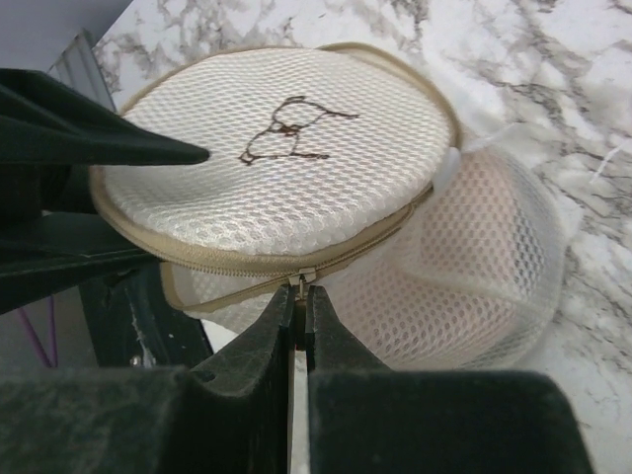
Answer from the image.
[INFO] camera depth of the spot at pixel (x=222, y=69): 197 mm
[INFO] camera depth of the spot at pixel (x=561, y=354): 234 mm
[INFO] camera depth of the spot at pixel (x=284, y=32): 402 mm
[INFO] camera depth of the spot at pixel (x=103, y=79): 547 mm
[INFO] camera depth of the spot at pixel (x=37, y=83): 156 mm
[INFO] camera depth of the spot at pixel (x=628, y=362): 218 mm
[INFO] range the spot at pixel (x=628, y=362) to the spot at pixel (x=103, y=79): 607 mm
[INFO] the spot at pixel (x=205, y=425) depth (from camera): 41 mm
